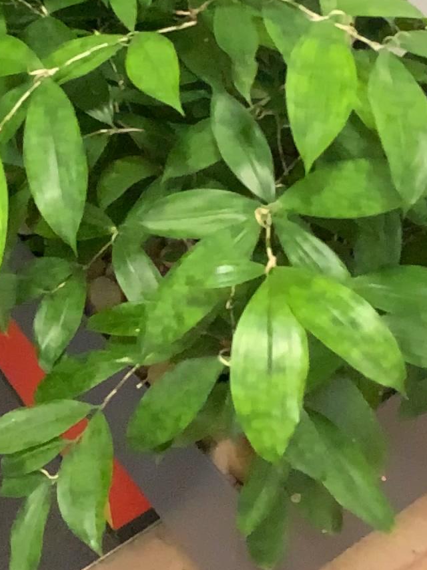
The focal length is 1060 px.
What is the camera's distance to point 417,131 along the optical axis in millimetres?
637

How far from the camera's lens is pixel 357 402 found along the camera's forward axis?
844 mm

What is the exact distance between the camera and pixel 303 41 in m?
0.64

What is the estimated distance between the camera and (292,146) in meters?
0.82

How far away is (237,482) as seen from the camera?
0.90 metres

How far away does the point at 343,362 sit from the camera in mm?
622

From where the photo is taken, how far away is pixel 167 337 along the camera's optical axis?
2.27 feet

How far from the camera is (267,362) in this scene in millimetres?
618

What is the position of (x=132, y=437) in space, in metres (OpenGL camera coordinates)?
(-0.06, -0.12, -0.83)

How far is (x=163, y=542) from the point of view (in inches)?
59.1
